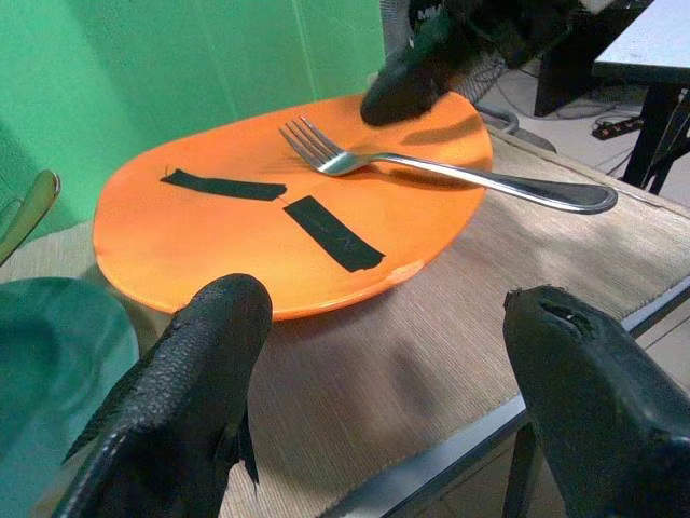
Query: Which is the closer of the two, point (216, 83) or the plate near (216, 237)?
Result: plate near (216, 237)
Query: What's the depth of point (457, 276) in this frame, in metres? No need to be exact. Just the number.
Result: 0.25
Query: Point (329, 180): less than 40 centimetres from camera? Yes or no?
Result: yes
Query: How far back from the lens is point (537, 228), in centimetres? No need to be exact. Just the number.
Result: 27
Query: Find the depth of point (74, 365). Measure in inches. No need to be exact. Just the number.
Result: 9
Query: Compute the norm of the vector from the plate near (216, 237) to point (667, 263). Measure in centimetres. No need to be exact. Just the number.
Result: 24
